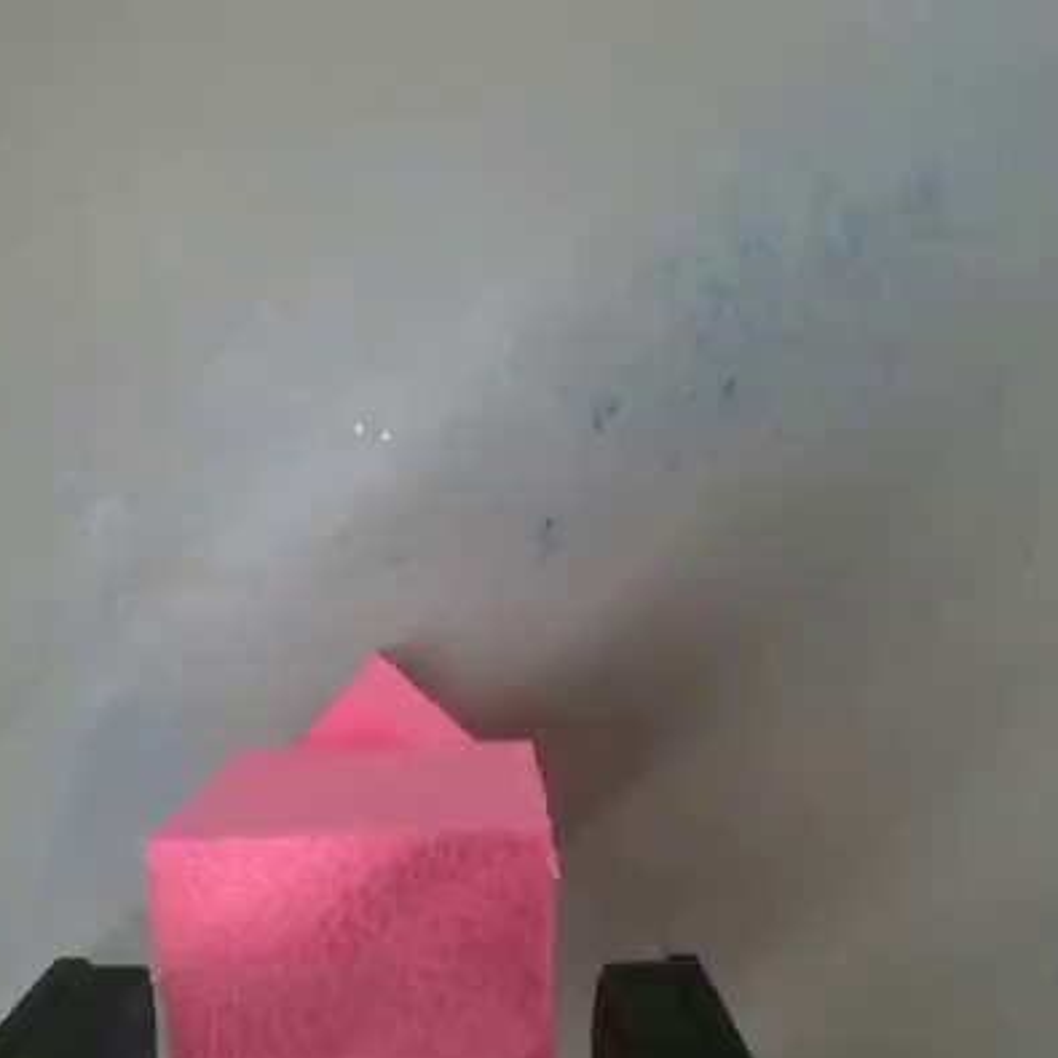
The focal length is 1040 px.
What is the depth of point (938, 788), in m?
0.270
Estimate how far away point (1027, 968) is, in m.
0.275
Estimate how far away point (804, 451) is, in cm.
25.9
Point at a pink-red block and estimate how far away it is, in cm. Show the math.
Location: (352, 885)
Edges: (156, 943), (552, 925)
Apparent size = √((552 - 156)² + (943 - 925)²) = 396 px
Real size ≈ 5.9 cm
Depth = focal length × real size / apparent size = 1040 × 5.9 / 396 = 15.5 cm
